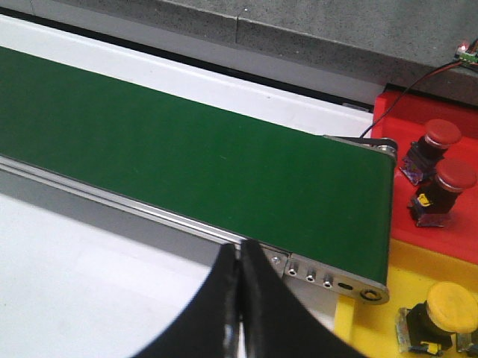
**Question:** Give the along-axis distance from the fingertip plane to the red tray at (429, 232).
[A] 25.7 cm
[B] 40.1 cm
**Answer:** A

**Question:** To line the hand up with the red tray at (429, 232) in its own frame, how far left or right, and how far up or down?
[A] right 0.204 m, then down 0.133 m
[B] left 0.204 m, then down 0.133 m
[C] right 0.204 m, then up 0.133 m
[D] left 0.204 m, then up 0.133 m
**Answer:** A

